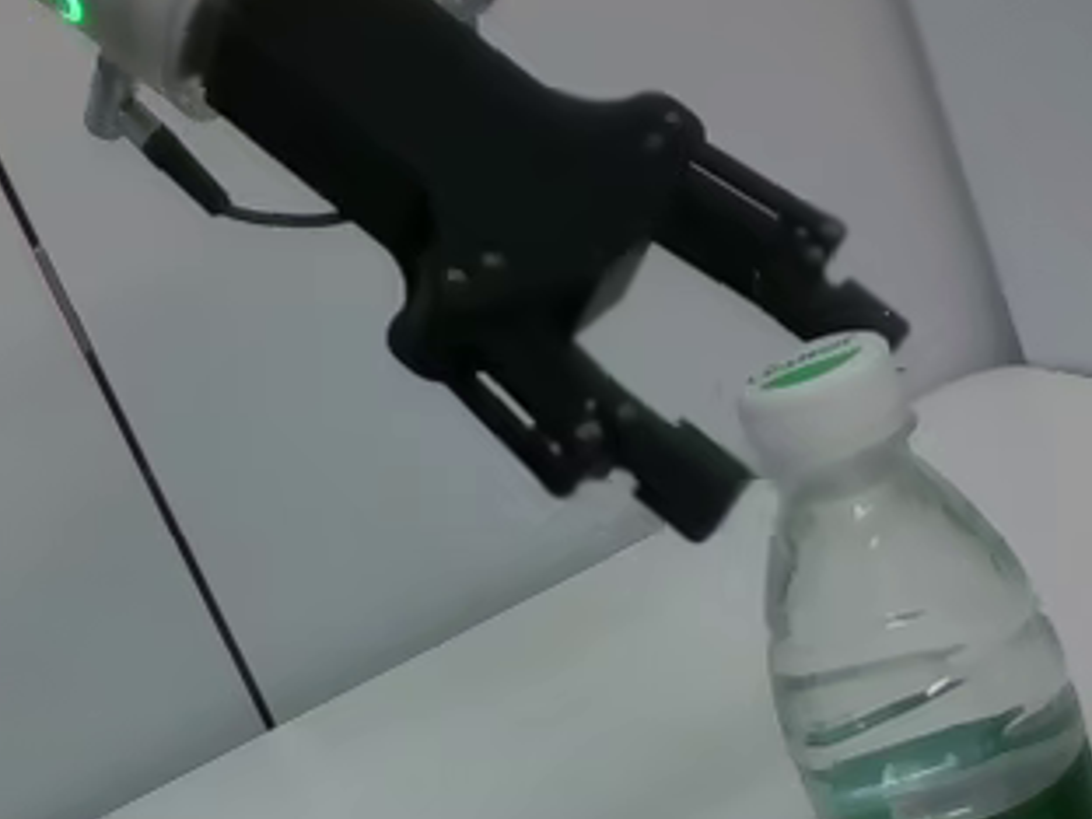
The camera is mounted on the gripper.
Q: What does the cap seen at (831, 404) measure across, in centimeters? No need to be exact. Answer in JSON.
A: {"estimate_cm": 3}
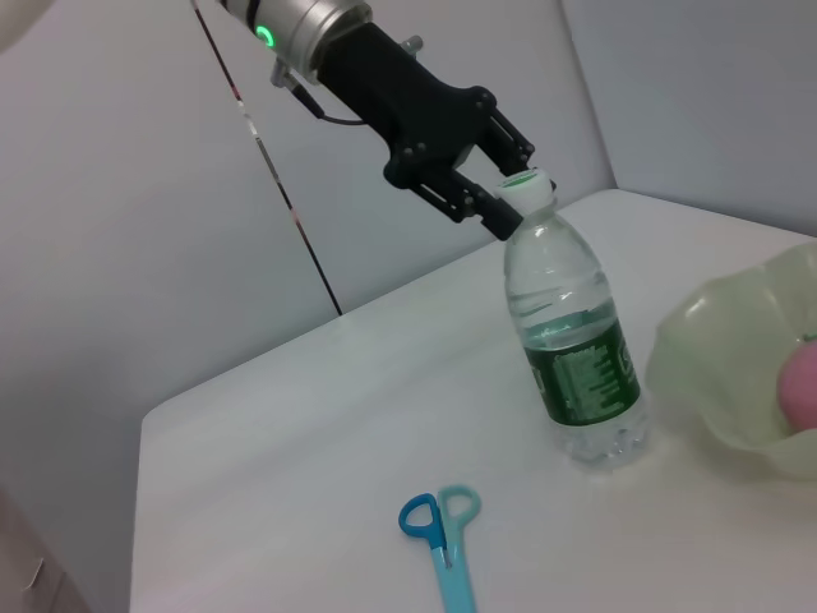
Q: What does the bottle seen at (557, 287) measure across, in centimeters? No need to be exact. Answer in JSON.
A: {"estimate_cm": 6}
